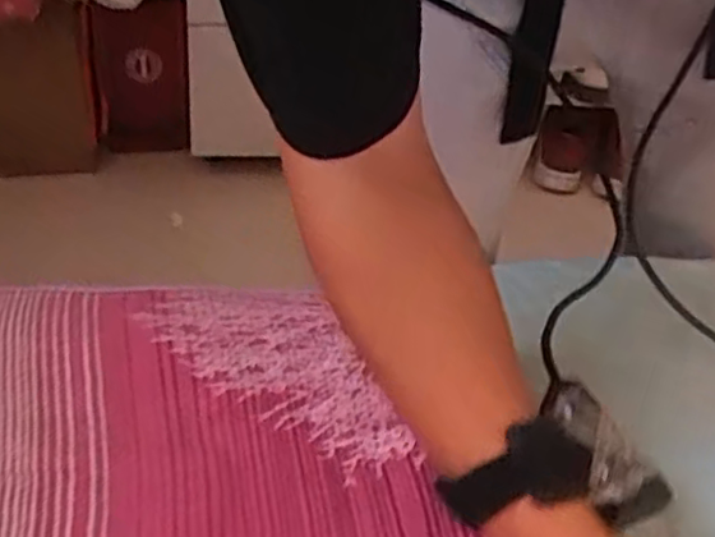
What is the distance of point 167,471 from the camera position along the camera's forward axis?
0.491 m

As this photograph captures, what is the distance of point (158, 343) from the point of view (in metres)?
0.552

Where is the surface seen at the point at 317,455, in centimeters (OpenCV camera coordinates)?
(-2.6, 12.3, 51.7)

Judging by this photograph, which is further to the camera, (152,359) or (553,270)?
(553,270)

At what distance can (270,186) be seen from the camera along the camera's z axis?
1481mm

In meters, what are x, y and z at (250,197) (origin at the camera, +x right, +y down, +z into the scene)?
(-0.194, -0.127, 1.452)

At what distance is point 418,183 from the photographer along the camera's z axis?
0.368 m

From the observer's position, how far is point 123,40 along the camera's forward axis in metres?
1.290

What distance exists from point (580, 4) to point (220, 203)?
92.1 cm

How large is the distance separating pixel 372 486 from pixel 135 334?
197mm

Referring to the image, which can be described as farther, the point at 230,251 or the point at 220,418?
the point at 230,251

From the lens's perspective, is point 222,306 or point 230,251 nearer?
point 222,306

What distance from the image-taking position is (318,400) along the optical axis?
1.786 ft

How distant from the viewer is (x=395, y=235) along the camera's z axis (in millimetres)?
357

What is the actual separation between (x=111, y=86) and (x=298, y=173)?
1017 millimetres

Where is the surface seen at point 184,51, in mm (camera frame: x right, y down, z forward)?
(-289, -357, 1348)

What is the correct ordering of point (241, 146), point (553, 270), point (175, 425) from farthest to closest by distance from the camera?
point (241, 146) → point (553, 270) → point (175, 425)

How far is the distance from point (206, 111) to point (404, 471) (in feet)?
3.181

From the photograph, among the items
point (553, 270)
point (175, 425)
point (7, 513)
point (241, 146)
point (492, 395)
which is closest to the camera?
point (492, 395)

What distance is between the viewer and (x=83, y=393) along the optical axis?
20.29 inches

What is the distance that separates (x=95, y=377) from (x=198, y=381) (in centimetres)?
7.0

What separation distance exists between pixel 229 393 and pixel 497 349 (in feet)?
0.778

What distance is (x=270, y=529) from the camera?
475 millimetres
